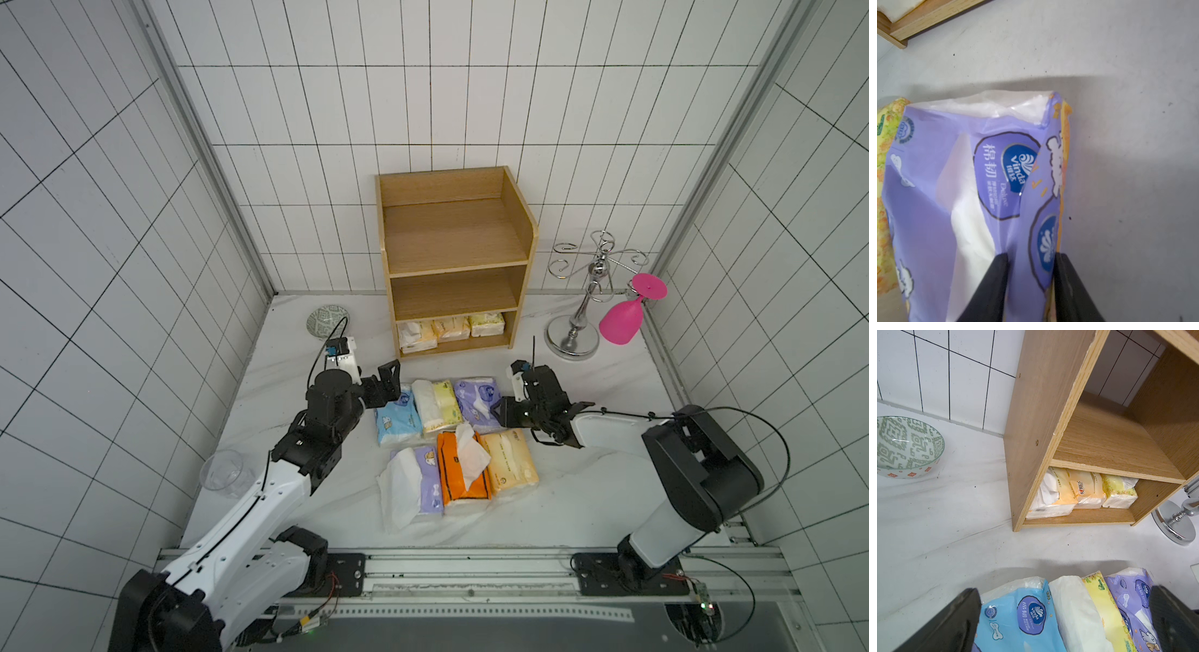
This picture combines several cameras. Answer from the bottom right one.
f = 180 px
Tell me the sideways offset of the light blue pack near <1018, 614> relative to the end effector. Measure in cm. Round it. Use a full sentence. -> The left/right displacement of the light blue pack near <1018, 614> relative to the tool tip is 5 cm left.
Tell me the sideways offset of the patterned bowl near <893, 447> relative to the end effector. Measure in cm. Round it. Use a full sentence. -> The left/right displacement of the patterned bowl near <893, 447> relative to the tool tip is 29 cm left.
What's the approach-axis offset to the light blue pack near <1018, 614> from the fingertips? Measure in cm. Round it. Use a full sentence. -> To be level with the light blue pack near <1018, 614>, the gripper must still advance 7 cm.
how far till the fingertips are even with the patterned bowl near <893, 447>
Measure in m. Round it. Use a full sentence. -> To be level with the patterned bowl near <893, 447>, the gripper must still advance 0.25 m.
